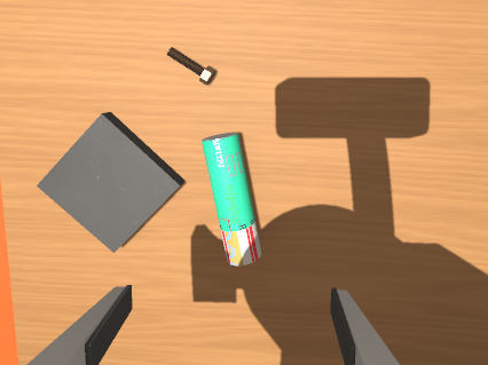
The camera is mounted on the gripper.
How far is the tile near (110, 181) from my fingertips? Answer: 9.8 cm
How far is the battery near (231, 198) from my fingertips? Answer: 5.9 cm
How far is the bolt near (193, 65) from my fingertips? Answer: 10.7 cm
How far is the surface at (211, 69) from my fingertips? Answer: 10.4 cm
How far is the surface at (6, 167) from my fingertips? Answer: 15.3 cm
